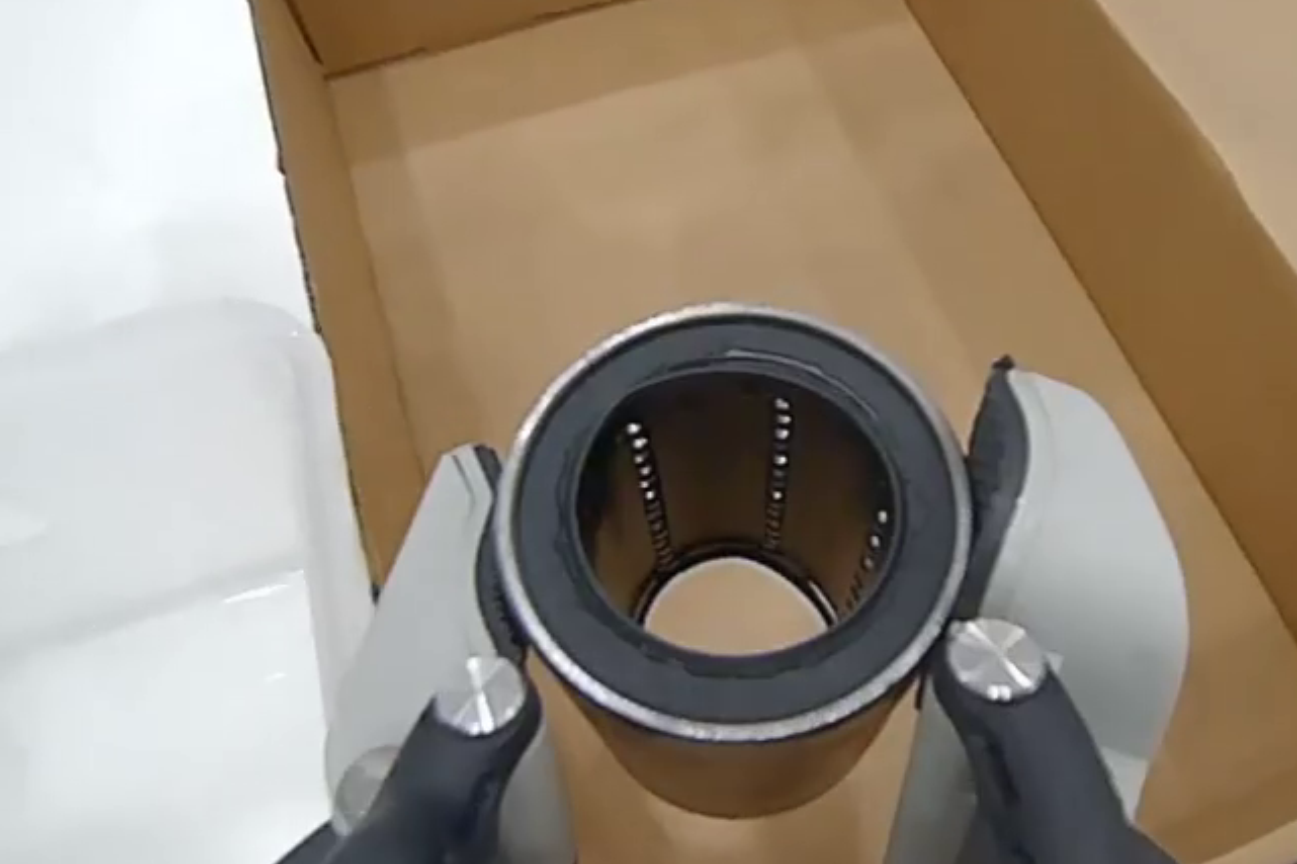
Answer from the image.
the metal sleeve distance to camera: 9.5 cm
required jaw opening for the metal sleeve: 5.0 cm
